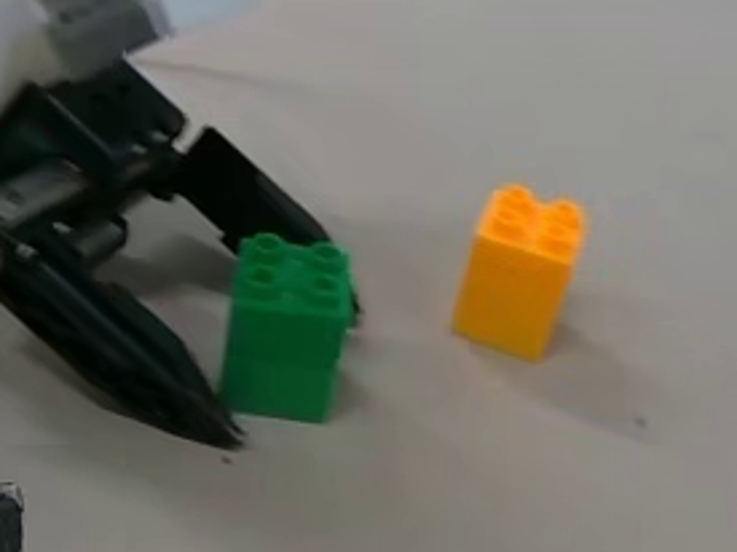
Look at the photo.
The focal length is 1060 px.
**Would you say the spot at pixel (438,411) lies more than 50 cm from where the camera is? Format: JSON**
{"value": false}

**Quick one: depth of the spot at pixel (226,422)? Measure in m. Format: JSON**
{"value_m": 0.270}

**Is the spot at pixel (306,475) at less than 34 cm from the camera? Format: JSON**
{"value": true}

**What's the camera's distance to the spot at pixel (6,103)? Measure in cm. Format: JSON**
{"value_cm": 27.1}

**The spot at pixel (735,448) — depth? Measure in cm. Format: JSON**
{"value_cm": 31.2}

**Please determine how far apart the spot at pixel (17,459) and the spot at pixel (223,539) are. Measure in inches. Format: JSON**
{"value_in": 2.1}

